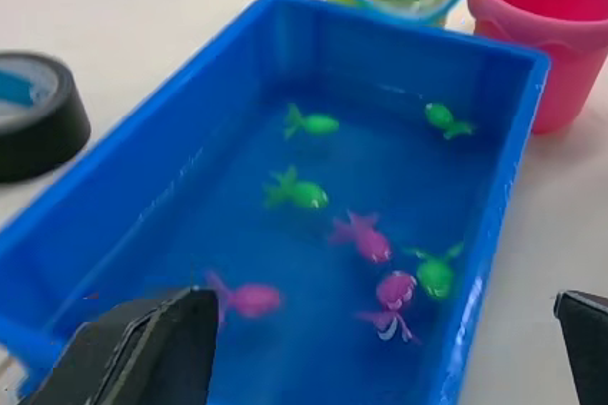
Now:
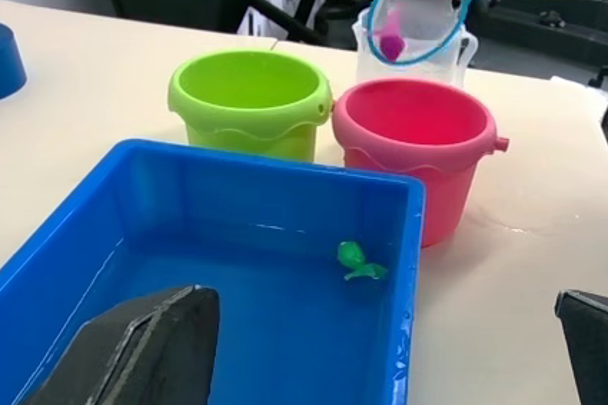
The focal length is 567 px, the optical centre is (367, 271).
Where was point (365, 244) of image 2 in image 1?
[478, 114]
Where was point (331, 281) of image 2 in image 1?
[438, 148]
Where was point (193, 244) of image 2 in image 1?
[319, 98]
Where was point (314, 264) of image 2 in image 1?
[428, 130]
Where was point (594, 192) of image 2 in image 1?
out of view
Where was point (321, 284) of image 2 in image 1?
[432, 148]
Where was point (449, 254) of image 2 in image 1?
[564, 143]
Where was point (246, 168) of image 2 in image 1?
[378, 26]
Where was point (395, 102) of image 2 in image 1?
out of view
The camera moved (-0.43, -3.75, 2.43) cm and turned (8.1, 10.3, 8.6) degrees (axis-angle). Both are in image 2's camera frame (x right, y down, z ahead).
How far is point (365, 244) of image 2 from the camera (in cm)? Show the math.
In image 1: (478, 114)
Lens distortion: small
Without the rotation = (478, 114) rotated by (-8.1, -10.3, -8.6) degrees = (356, 193)
Parallax in y = 193 - 244 = -51 px
Pixels from centre = 193 - 271 = -78 px
Depth = (focal length * move down - pixels from centre * move ahead) / parallax = (567 * (-3.75) - (-78) * 2.43) / (-51) = (-2126.25 - (-189.54)) / (-51) = -1936.71 / (-51) = 38.0 cm
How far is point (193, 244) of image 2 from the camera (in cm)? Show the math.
In image 1: (319, 98)
Lens distortion: small
Without the rotation = (319, 98) rotated by (-8.1, -10.3, -8.6) degrees = (197, 195)
Parallax in y = 195 - 244 = -49 px
Pixels from centre = 195 - 271 = -76 px
Depth = (focal length * move down - pixels from centre * move ahead) / parallax = (567 * (-3.75) - (-76) * 2.43) / (-49) = (-2126.25 - (-184.68)) / (-49) = -1941.57 / (-49) = 39.6 cm
